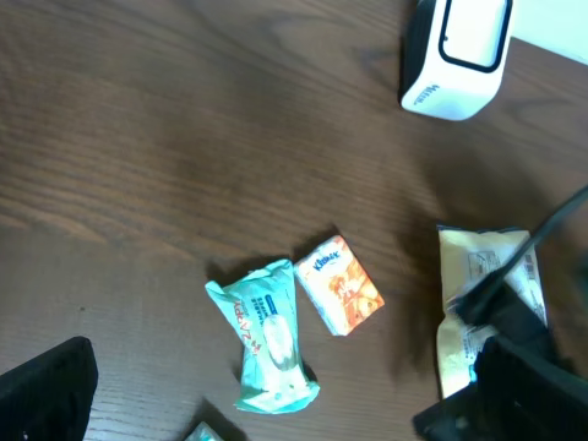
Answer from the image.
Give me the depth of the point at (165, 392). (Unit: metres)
0.315 metres.
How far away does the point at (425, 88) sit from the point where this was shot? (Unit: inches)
15.8 inches.
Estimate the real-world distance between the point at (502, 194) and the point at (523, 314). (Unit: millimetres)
230 millimetres.
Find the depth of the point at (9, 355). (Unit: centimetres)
28.8 centimetres.
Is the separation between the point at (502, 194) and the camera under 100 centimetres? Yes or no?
Yes.
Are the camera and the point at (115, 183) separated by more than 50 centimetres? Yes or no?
No.
